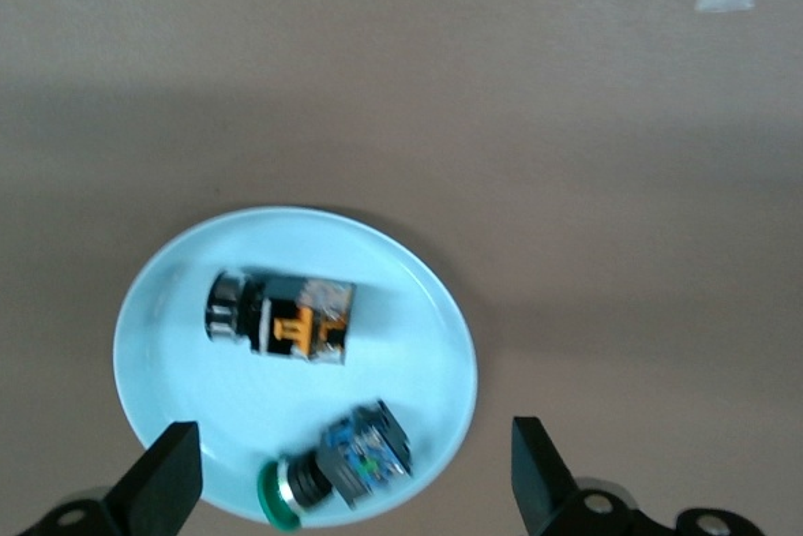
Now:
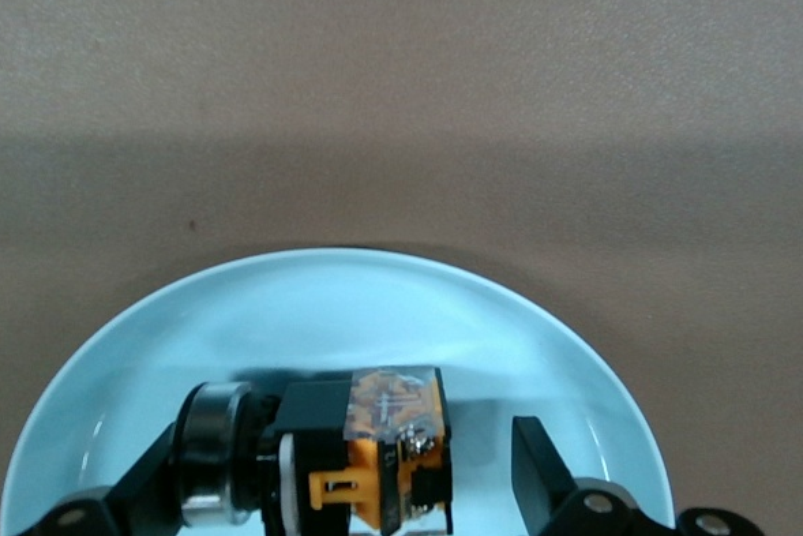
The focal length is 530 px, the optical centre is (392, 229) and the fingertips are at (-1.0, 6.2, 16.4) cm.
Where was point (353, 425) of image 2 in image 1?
[302, 301]
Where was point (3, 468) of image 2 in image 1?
[116, 312]
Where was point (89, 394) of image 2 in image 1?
[163, 275]
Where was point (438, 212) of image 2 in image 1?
[362, 191]
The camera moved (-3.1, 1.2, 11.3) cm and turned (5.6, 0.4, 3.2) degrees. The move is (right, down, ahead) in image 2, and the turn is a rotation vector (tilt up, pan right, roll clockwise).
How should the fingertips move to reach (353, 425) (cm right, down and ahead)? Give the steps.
Same point in image 1: (302, 301)
Lens distortion: small
Corrected for the turn = (302, 301) rotated by (-5.6, -0.4, -3.2) degrees = (302, 360)
Disparity in y = 360 − 425 = -65 px
Pixels from centre = 360 − 229 = 131 px
Depth = (focal length × move down − pixels from centre × move ahead) ÷ disparity = (530 × 1.2 − 131 × 11.3) ÷ (-65) = (636 − 1480.3) ÷ (-65) = -844.3 ÷ (-65) = 13.0 cm
Right of the camera = (x − centre x) × depth ÷ focal length = (353 − 392) × 13.0 ÷ 530 = -1.0 cm
Down from the camera = (y − centre y) × depth ÷ focal length = (425 − 229) × 13.0 ÷ 530 = 4.8 cm
From the fingertips = (right, down, depth) − fingertips = (-1.0, 4.8, 13.0) − (-1.0, 6.2, 16.4) = (0.0, -1.4, -3.4) cm
Between the fingers? maybe
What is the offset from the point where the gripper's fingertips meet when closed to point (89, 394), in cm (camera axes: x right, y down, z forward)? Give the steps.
Same point in image 1: (163, 275)
Lens distortion: small
Corrected for the turn = (163, 275) rotated by (-5.6, -0.4, -3.2) degrees = (160, 341)
Disparity in x = 160 − 89 = 71 px
Pixels from centre = 160 − 392 = -232 px
Depth = (focal length × move right − pixels from centre × move ahead) ÷ disparity = (530 × (-3.1) − (-232) × 11.3) ÷ 71 = (-1643 − (-2621.6)) ÷ 71 = 978.6 ÷ 71 = 13.8 cm
Right of the camera ≈ -8.0 cm
Down from the camera ≈ 4.4 cm
From the fingertips = (right, down, depth) − fingertips = (-8.0, 4.4, 13.8) − (-1.0, 6.2, 16.4) = (-7.0, -1.8, -2.6) cm
Between the fingers? no
